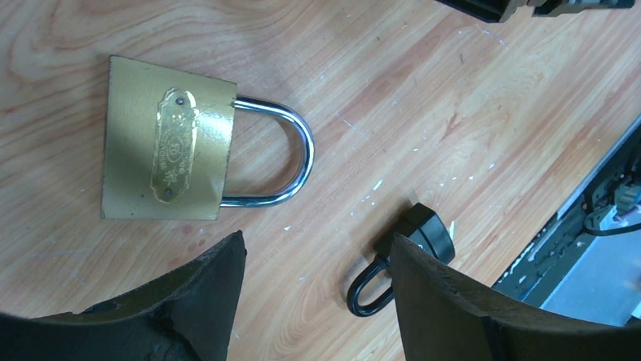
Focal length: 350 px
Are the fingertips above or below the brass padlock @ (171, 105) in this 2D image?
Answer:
Below.
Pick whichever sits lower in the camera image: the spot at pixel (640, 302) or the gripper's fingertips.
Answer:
The spot at pixel (640, 302).
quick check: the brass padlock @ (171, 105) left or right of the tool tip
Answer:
left
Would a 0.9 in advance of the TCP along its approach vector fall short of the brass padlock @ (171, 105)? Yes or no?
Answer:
Yes.
